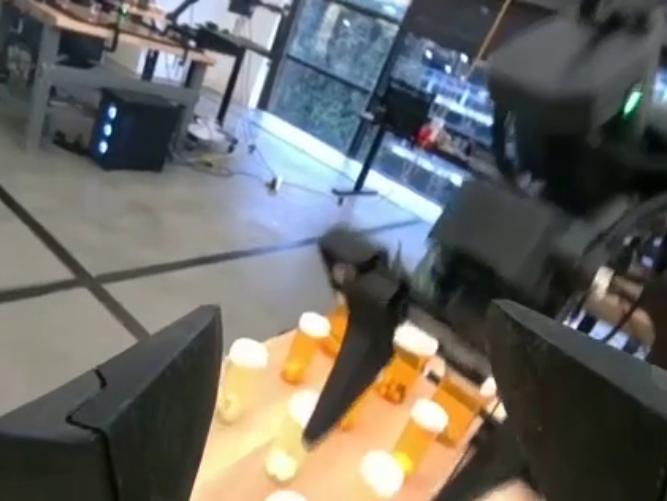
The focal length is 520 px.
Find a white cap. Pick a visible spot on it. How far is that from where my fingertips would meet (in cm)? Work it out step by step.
Where the fingertips would meet: at (353, 326), depth ≈ 11.0 cm
White cap: at (381, 466), depth ≈ 31.5 cm
Forward = object depth - fingertip depth = 31.5 - 11.0 = 20.5 cm
Right of the fingertips ≈ 3.6 cm
Down from the fingertips ≈ 12.3 cm
Distance = √(forward² + right² + down²) = √(20.5² + 3.6² + 12.3²) = 24.2 cm
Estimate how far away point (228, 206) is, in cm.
364.9
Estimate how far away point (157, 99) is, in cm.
350.4
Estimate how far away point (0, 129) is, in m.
3.367
